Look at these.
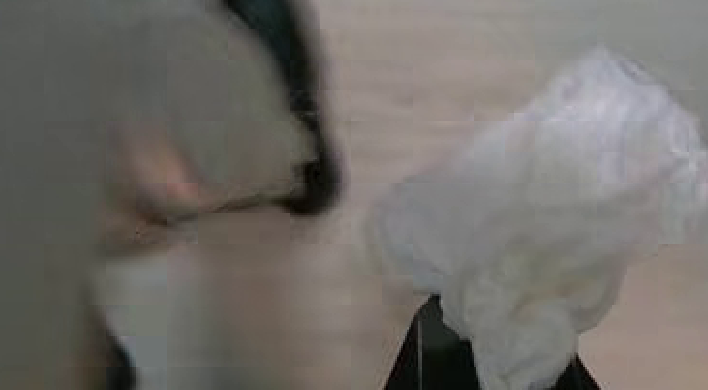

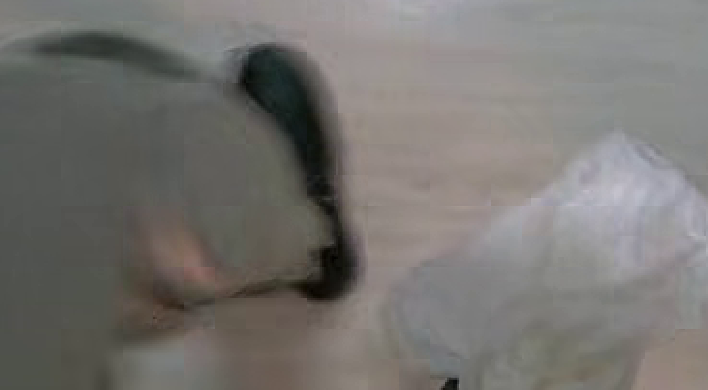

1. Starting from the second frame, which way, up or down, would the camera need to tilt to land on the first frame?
Down.
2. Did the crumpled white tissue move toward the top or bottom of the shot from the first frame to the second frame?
Bottom.
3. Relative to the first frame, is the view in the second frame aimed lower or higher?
Higher.
